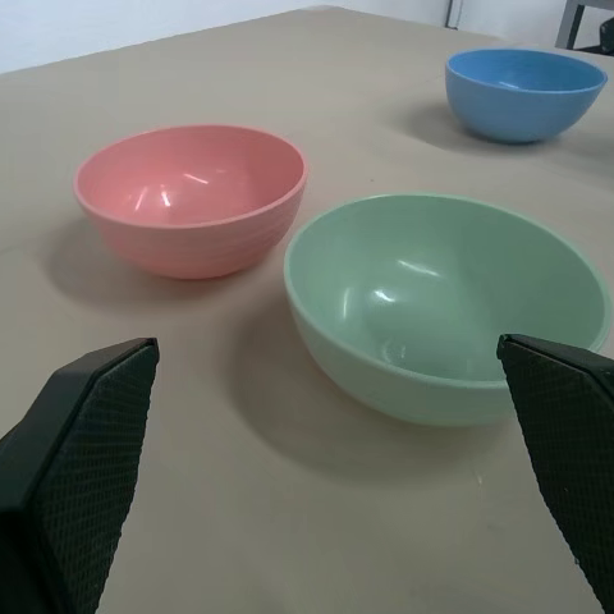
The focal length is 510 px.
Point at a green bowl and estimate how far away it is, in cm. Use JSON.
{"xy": [448, 306], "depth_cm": 26.0}
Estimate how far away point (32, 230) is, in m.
0.341
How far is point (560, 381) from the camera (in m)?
0.081
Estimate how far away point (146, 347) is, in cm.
9.8
